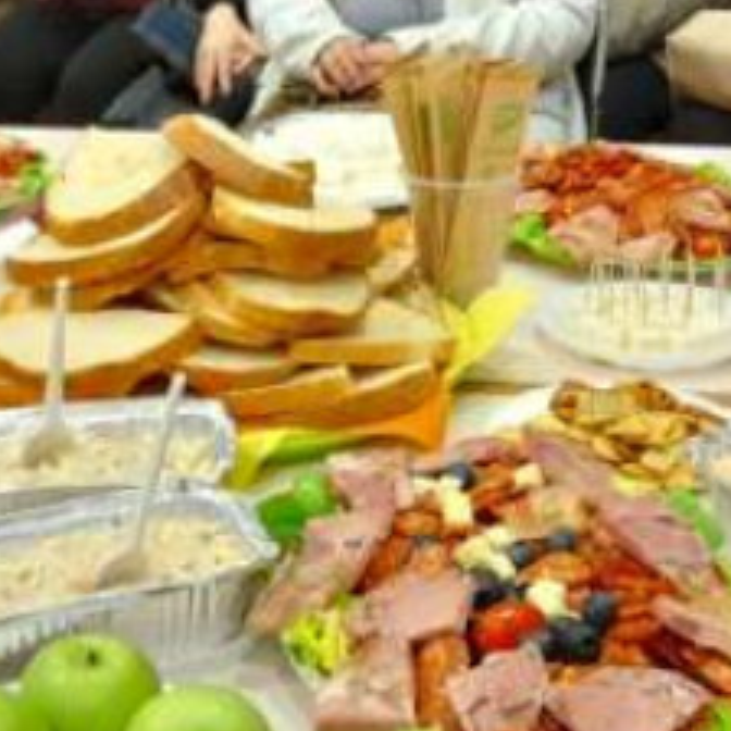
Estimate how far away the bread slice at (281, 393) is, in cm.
155.2
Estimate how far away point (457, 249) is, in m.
1.799
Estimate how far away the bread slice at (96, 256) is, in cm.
160.7
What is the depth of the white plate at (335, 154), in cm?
216.0
